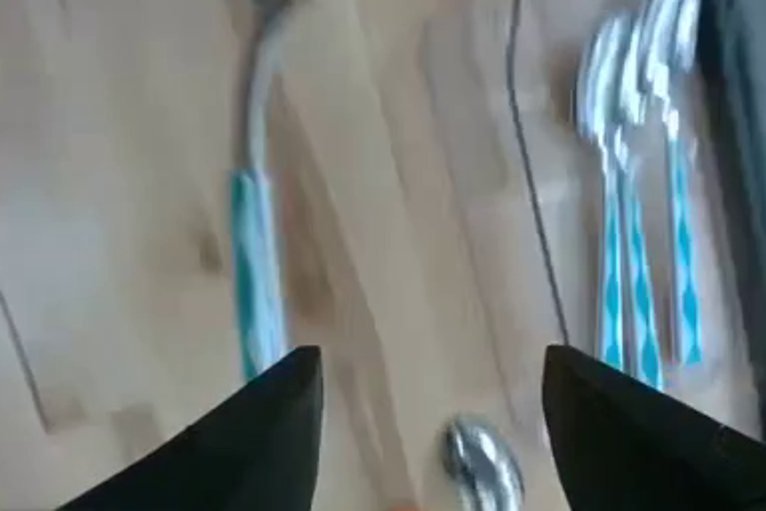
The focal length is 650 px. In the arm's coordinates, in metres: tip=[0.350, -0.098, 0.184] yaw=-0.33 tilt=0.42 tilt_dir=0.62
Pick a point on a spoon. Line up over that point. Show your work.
Spoon: at (481, 466)
Going straight down, the gripper lands at: (304, 301)
Error right in the picture ≈ 0.087 m
Error up in the picture ≈ -0.082 m
Picture right, in the arm's axes = (cos(yaw), sin(yaw)) = (cos(-0.33), sin(-0.33)) = (0.946, -0.324)
Picture up, in the arm's axes = (-sin(yaw), cos(yaw)) = (0.324, 0.946)
Move = error right × picture right + error up × picture up = 0.087 × (0.946, -0.324) + (-0.082) × (0.324, 0.946) = (0.056, -0.106) m
Goal = tip + move = (0.350, -0.098) + (0.056, -0.106) = (0.406, -0.204) m
Distance to move = √(0.056² + (-0.106)²) = 0.120 m
Lined up to begin with (within 0.02 m)? 0.120 ≥ 0.02, so no
